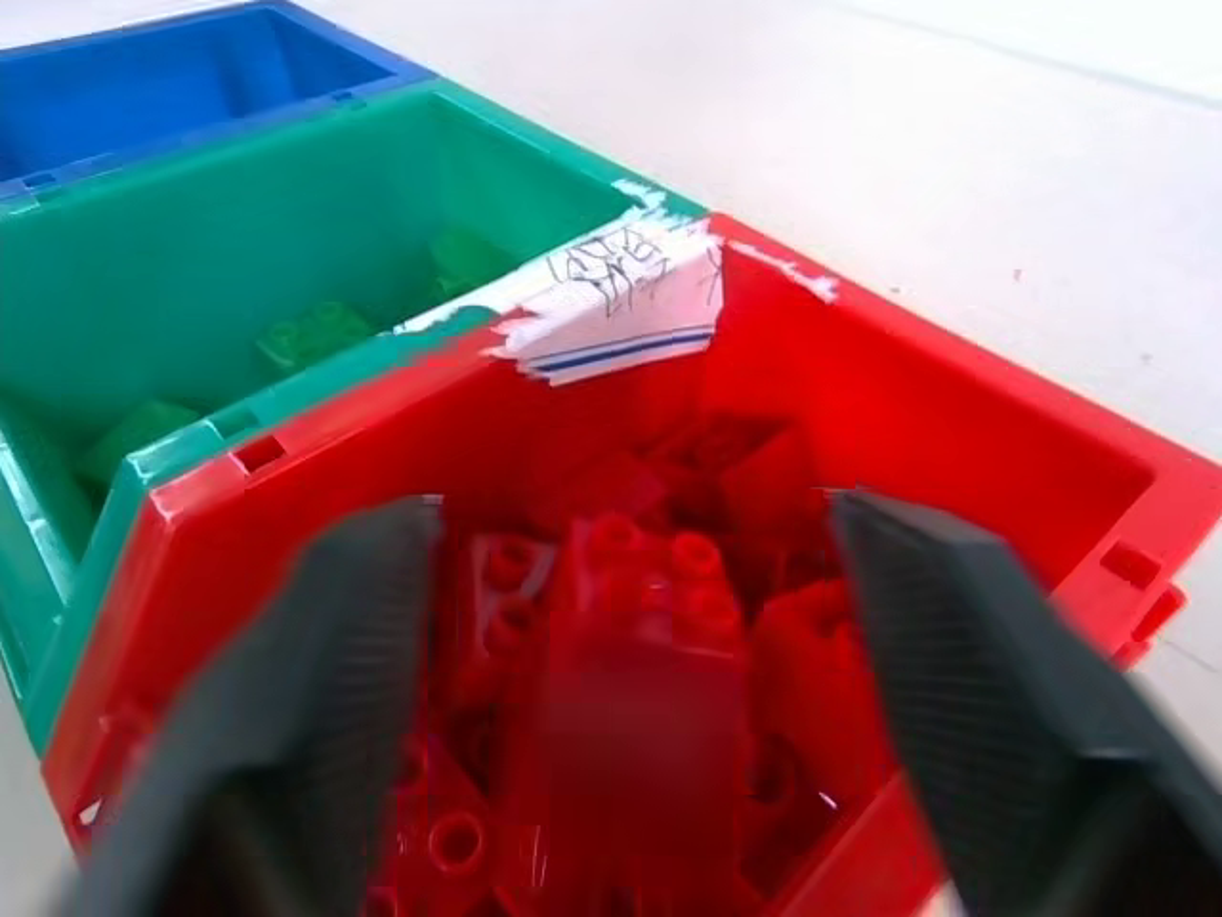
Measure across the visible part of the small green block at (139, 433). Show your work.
True span ≈ 3.2 cm
Edge pixels: (83, 477), (177, 405)
Span in pixels = sqrt((177 - 83)^2 + (477 - 405)^2) = 118 px
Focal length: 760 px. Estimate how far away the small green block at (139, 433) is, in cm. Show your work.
Distance from the camera = focal length * true span / span in pixels = 760 * 3.2 / 118 = 20.6 cm
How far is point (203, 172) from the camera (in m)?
0.20
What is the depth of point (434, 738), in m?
0.14
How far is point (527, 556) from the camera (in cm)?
15.4
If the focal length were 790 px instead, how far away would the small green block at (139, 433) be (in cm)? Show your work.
Distance from the camera = focal length * true span / span in pixels = 790 * 3.2 / 118 = 21.4 cm
